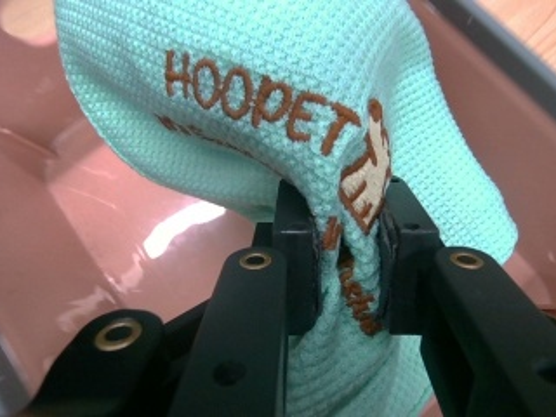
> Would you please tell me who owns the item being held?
I'm sorry, but I can't tell who owns it from the photo.
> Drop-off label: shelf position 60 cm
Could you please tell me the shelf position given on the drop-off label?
60 cm
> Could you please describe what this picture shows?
A black two-fingered gripper is pinching a light turquoise cloth with brown embroidered lettering above a glossy pinkish container.
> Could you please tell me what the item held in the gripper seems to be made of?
It seems to be made of a soft, textured woven or knitted fabric.
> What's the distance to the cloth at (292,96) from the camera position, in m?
0.08
